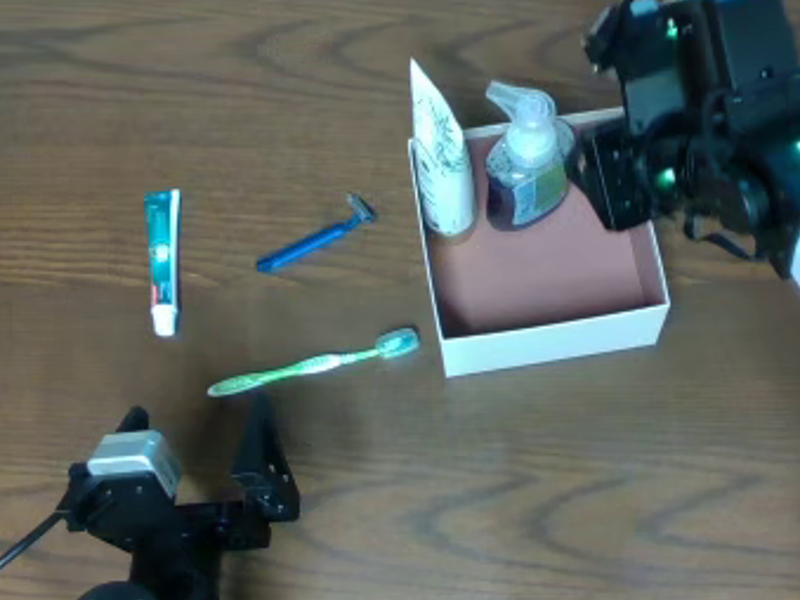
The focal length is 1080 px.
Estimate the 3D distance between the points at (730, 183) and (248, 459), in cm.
35.2
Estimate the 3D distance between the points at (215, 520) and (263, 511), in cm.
5.0
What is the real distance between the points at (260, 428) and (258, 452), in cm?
2.3
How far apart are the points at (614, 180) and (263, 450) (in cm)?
28.6
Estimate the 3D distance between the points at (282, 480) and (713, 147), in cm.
36.2
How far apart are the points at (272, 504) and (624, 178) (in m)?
0.314
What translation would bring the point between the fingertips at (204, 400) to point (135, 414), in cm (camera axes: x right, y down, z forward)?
-4.8, 1.0, -0.2
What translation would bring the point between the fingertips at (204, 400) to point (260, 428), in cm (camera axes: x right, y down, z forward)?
4.9, 1.7, -4.3
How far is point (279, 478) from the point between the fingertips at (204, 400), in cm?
8.0
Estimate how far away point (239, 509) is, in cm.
69.3
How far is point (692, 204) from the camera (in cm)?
65.7
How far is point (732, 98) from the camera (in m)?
0.571
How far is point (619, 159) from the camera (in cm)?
68.2
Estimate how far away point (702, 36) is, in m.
0.583
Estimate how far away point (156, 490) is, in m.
0.700
